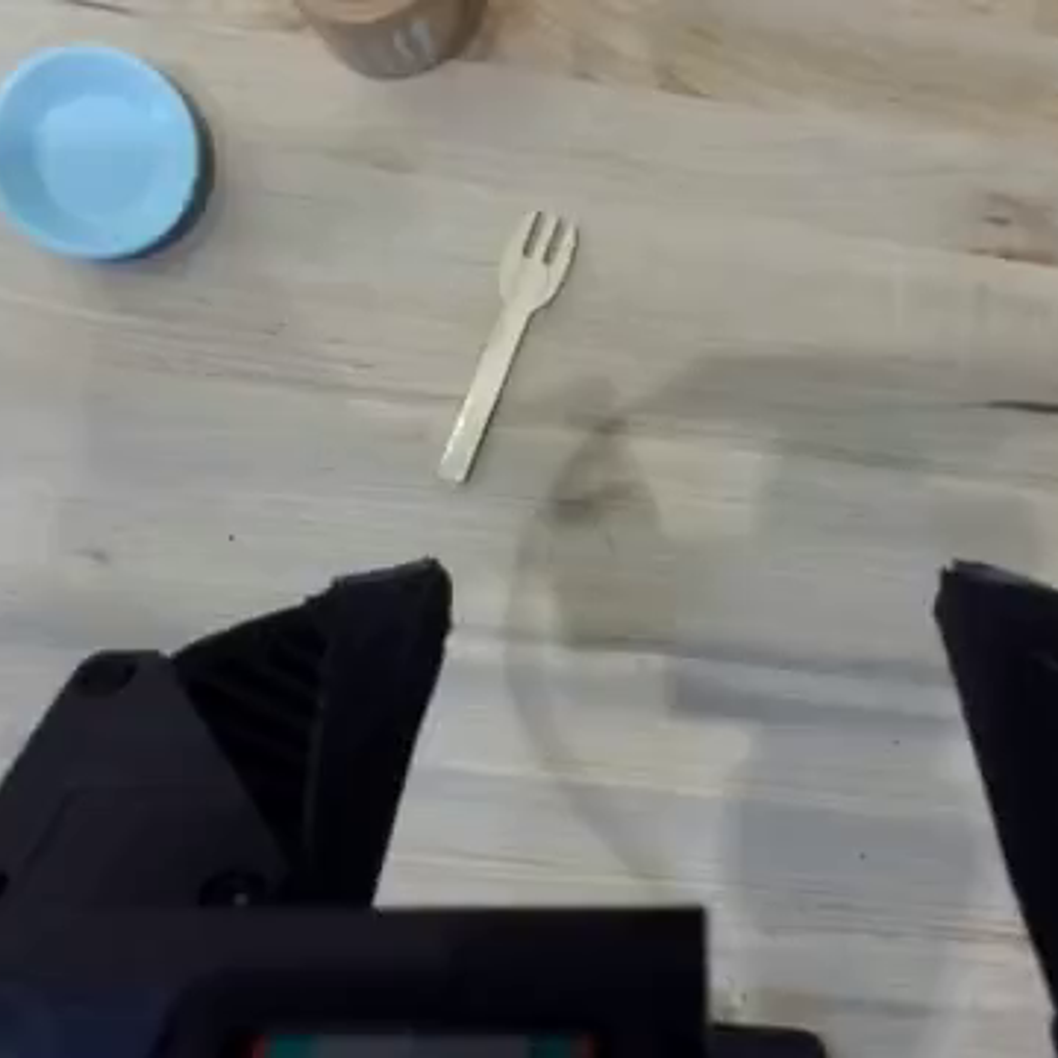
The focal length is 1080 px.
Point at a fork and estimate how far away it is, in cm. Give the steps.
Position in the image: (542, 248)
Endpoints: (463, 480), (552, 215)
Apparent size = sqrt((552 - 463)^2 + (480 - 215)^2) = 280 px
Actual size ≈ 11.1 cm
Distance from the camera = focal length * actual size / apparent size = 1080 * 11.1 / 280 = 42.8 cm
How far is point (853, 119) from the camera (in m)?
0.43
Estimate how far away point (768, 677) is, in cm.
44.8
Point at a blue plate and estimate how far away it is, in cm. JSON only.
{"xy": [92, 133], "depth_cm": 41.1}
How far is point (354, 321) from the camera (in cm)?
42.6
